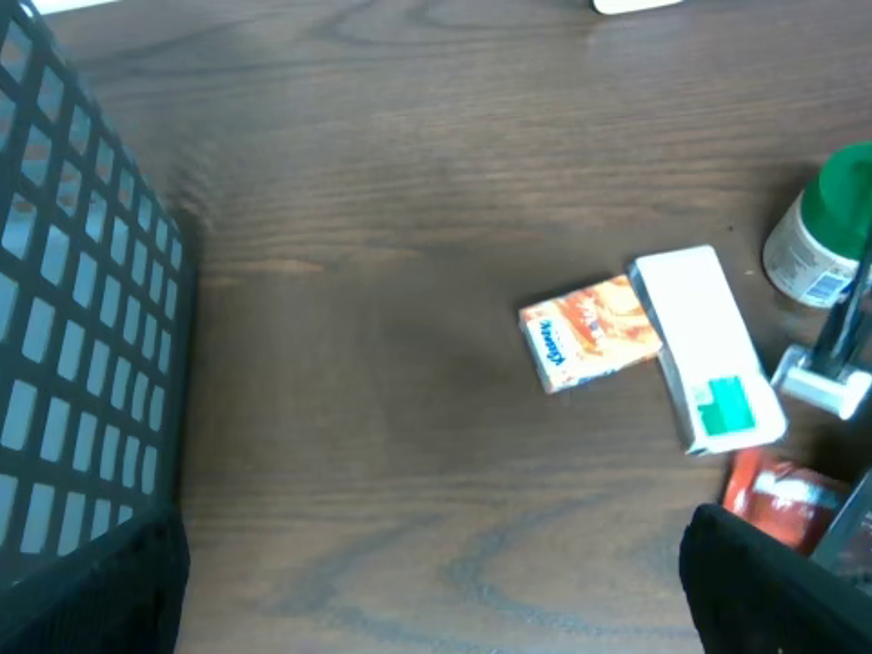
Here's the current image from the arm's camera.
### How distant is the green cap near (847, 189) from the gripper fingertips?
approx 0.337 metres

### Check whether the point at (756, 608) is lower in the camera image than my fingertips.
yes

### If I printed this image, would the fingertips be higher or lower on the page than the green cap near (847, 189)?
lower

